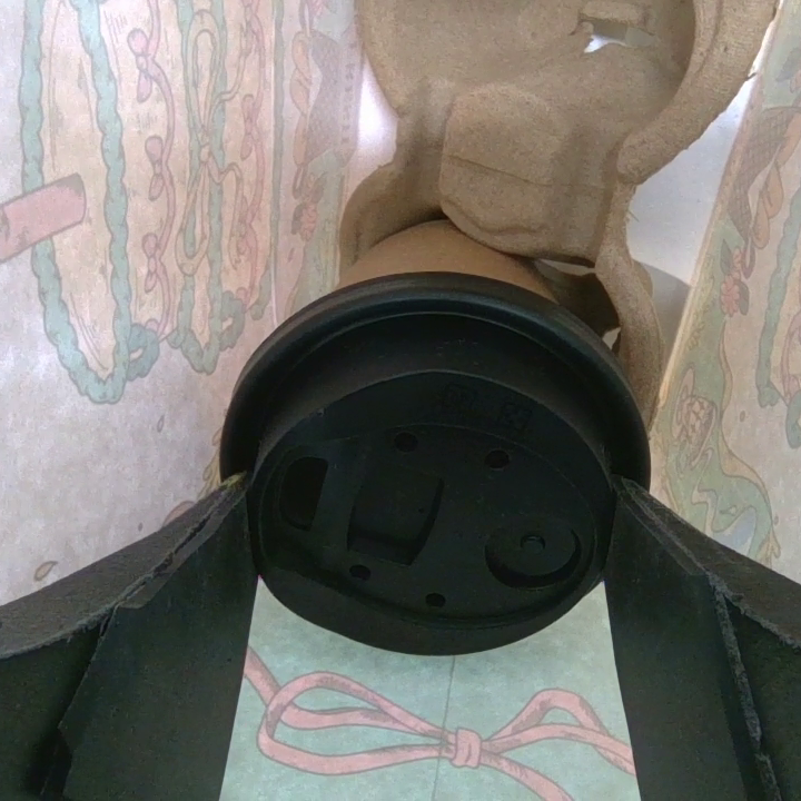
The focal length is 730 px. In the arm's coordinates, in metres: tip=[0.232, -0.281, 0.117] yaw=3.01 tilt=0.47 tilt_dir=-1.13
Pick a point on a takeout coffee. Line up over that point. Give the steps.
Takeout coffee: at (437, 426)
Spot straight below the gripper: (436, 499)
Offset right in the image ≈ 0.003 m
Offset up in the image ≈ 0.023 m
Image right, in the arm's axes = (cos(yaw), sin(yaw)) = (cos(3.01), sin(3.01)) = (-0.991, 0.131)
Image up, in the arm's axes = (-sin(yaw), cos(yaw)) = (-0.131, -0.991)
Move = offset right × image right + offset up × image up = 0.003 × (-0.991, 0.131) + 0.023 × (-0.131, -0.991) = (-0.006, -0.022) m
New position = tip + move = (0.232, -0.281) + (-0.006, -0.022) = (0.226, -0.303) m
Distance to move = √((-0.006)² + (-0.022)²) = 0.023 m
Lined up to begin with (within 0.02 m)? 0.023 ≥ 0.02, so no
